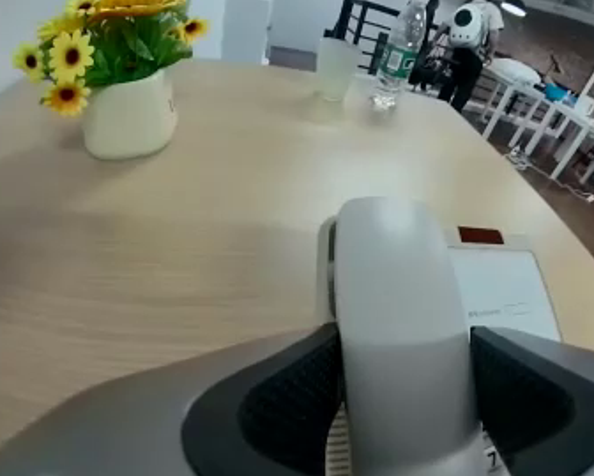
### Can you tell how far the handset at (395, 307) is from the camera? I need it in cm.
Somewhere near 8.9 centimeters.

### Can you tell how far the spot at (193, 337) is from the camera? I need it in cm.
Somewhere near 17.4 centimeters.

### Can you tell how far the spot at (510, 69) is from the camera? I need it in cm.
Somewhere near 178.1 centimeters.

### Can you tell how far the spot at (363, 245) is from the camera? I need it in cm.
Somewhere near 10.1 centimeters.

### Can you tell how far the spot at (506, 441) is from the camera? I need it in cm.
Somewhere near 5.6 centimeters.

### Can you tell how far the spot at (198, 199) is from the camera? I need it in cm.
Somewhere near 25.5 centimeters.

